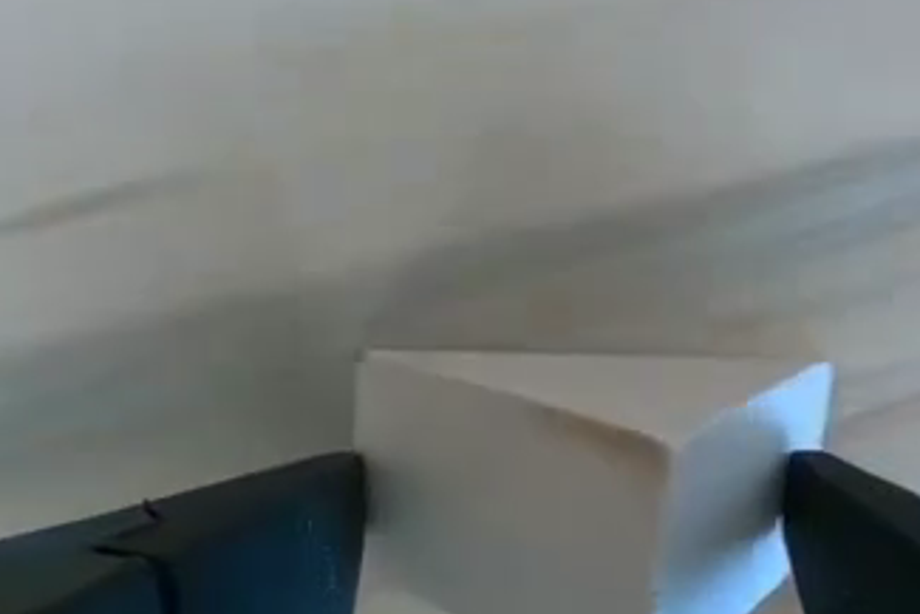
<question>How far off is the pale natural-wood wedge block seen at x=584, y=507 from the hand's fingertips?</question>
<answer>~16 millimeters.</answer>
